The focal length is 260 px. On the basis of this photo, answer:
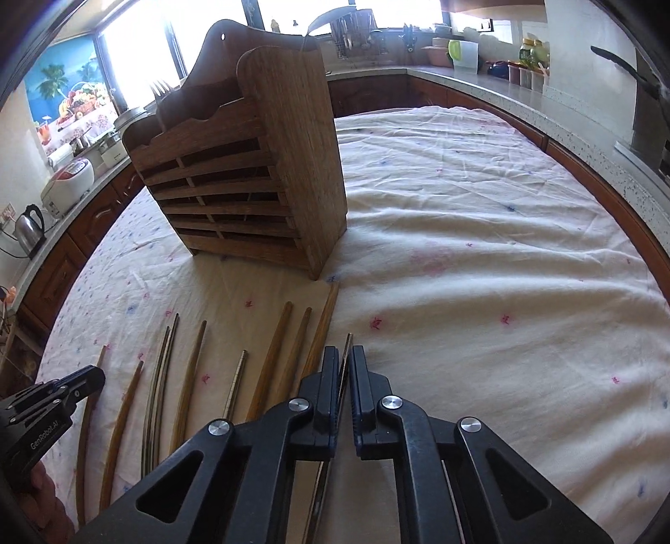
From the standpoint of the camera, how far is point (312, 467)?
9.3 centimetres

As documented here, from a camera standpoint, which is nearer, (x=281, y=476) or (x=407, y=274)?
(x=281, y=476)

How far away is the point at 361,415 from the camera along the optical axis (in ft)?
0.247

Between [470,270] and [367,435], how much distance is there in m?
0.118

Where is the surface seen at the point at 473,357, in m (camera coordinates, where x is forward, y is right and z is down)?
(0.113, 0.066, 0.035)

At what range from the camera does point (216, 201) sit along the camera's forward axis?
141 millimetres

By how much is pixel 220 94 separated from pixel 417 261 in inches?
6.58

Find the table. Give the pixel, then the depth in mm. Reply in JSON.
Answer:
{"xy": [482, 234], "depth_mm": 162}

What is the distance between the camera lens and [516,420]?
8.7cm

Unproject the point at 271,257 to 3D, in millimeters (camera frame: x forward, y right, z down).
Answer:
(165, -45, -20)

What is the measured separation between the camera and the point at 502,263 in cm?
14.3

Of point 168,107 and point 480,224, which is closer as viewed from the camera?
point 168,107

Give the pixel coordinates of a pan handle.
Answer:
(620, 62)

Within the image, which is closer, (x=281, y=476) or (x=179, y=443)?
(x=281, y=476)

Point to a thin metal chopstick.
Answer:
(346, 341)

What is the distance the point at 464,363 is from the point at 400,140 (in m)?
0.286

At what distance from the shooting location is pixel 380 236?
0.584 ft

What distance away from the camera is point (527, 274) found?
134mm

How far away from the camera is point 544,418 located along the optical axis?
82 millimetres

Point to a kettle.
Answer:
(29, 228)

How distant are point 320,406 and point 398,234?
132 millimetres
